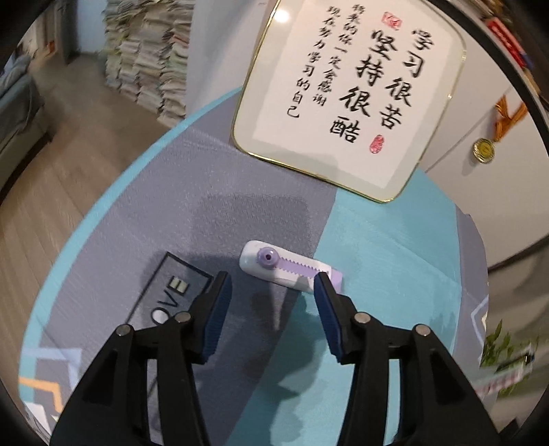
<question>what is distance of the framed calligraphy sign at (353,93) to the camera
1. 149 mm
2. 682 mm
3. 319 mm
4. 1458 mm</question>
<answer>1. 149 mm</answer>
<question>Between the spot at pixel (203,202) and the spot at pixel (115,296), which is further from where the shot was taken?
1. the spot at pixel (115,296)
2. the spot at pixel (203,202)</question>
<answer>2. the spot at pixel (203,202)</answer>
<question>Distance of the spot at pixel (281,300) relative to the spot at pixel (396,305)?
1. 68 mm
2. 118 mm
3. 39 mm</question>
<answer>2. 118 mm</answer>
